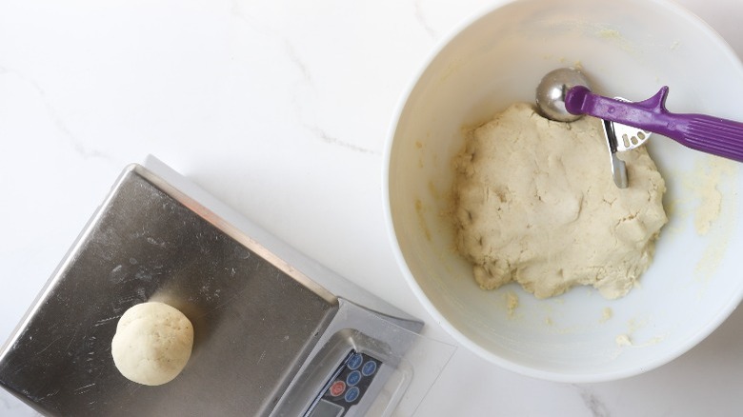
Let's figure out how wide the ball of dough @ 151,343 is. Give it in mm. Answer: approximately 56 mm
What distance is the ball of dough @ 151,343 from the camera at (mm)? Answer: approximately 679 mm
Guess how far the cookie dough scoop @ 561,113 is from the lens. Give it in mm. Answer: approximately 707 mm
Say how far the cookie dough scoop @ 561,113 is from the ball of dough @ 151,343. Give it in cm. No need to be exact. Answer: approximately 32 cm
